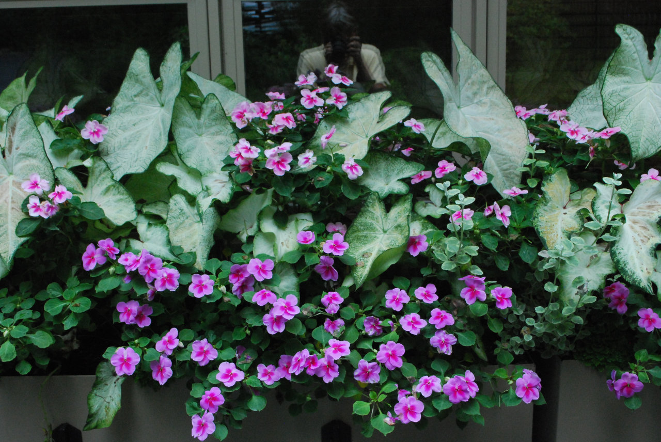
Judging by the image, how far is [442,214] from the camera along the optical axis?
1295mm

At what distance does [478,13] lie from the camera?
1637 millimetres

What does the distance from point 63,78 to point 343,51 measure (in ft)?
2.95

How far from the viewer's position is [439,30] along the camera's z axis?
169 cm

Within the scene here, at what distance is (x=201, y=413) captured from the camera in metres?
1.03

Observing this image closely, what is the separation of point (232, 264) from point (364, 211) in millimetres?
312

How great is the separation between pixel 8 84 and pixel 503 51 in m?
1.60

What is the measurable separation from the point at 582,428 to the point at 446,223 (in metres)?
0.56

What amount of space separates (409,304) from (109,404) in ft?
2.13

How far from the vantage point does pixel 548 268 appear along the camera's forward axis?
1120mm

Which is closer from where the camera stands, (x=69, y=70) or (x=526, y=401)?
(x=526, y=401)

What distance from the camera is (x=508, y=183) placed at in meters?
1.26

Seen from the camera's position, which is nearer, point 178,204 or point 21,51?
point 178,204

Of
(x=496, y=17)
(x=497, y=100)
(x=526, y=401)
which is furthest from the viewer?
(x=496, y=17)

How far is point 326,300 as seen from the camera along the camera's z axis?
1.08 m

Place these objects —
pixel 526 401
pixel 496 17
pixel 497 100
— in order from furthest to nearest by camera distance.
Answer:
pixel 496 17 > pixel 497 100 > pixel 526 401

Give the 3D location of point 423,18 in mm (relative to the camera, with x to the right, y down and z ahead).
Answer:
(294, -641, 1681)

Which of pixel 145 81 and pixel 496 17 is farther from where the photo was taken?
pixel 496 17

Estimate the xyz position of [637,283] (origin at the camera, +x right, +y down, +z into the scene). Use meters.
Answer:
(0.59, 0.12, 1.02)

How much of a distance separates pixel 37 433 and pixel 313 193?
2.72 feet

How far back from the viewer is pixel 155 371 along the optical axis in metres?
1.07

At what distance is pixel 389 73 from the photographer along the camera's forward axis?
1724mm

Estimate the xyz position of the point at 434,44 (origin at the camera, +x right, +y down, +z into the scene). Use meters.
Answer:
(0.33, -0.56, 1.70)
